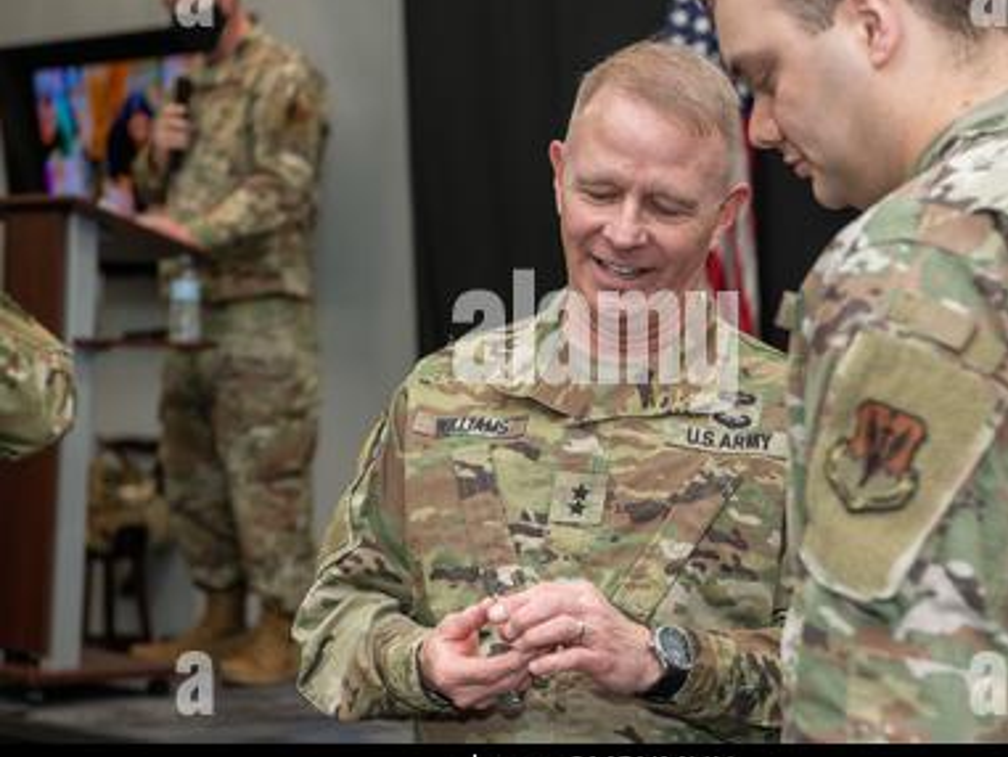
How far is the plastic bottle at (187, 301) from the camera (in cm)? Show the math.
Edges: (185, 258), (184, 344)
Real size across the view ≈ 23.4 cm
Size in pixels = √((185 − 184)² + (344 − 258)²) = 86 px
Focal length ≈ 1940 px
Distance = focal length × real size / size in pixels = 1940 × 23.4 / 86 = 527.9 cm
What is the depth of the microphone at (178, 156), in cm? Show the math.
Edges: (182, 75), (170, 180)
Real size across the view ≈ 30.2 cm
Size in pixels = √((182 − 170)² + (180 − 75)²) = 106 px
Distance = focal length × real size / size in pixels = 1940 × 30.2 / 106 = 552.7 cm
